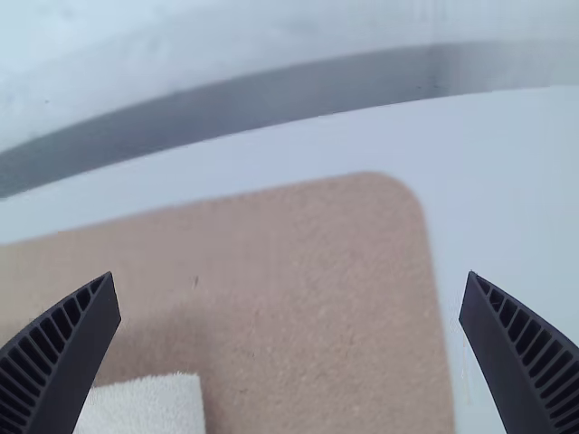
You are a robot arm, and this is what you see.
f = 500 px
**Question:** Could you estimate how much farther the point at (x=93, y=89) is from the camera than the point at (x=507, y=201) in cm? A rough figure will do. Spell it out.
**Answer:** thirty-nine centimetres

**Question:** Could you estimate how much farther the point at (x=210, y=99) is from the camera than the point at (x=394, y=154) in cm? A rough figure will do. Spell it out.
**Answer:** forty-one centimetres

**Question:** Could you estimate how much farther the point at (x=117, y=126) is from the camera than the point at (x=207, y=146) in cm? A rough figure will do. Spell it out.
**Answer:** forty-one centimetres

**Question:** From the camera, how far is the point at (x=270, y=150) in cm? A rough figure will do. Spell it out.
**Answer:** thirty-nine centimetres

